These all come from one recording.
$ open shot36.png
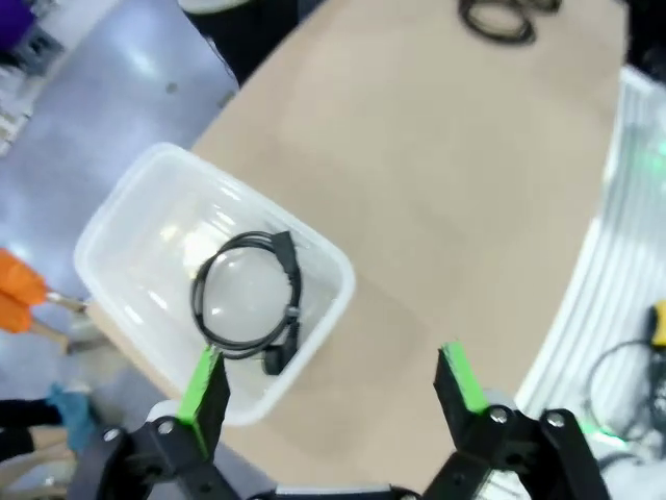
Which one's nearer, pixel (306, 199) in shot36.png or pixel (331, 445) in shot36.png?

Pixel (331, 445) in shot36.png

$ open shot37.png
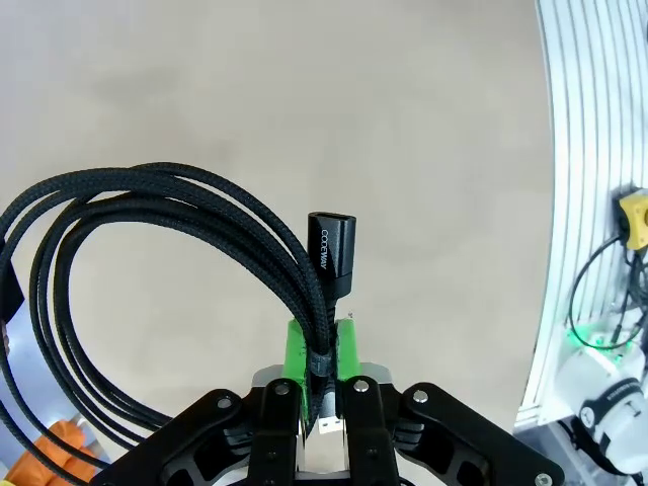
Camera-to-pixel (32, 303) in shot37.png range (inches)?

4.8 inches

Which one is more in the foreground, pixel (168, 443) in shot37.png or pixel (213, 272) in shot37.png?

Pixel (168, 443) in shot37.png

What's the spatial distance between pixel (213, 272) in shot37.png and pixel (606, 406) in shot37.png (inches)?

24.0 inches

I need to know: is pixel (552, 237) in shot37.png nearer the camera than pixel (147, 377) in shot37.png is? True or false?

False

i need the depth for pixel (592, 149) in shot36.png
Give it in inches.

19.0 inches

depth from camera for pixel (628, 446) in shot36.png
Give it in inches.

16.5 inches

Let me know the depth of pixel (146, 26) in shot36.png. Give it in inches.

83.6 inches

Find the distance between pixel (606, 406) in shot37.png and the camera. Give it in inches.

16.6 inches

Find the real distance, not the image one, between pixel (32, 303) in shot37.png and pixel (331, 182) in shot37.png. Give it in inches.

9.4 inches

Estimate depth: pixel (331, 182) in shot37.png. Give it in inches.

12.0 inches

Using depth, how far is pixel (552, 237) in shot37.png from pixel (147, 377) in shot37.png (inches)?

23.2 inches

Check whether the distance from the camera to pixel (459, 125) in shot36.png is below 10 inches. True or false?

False

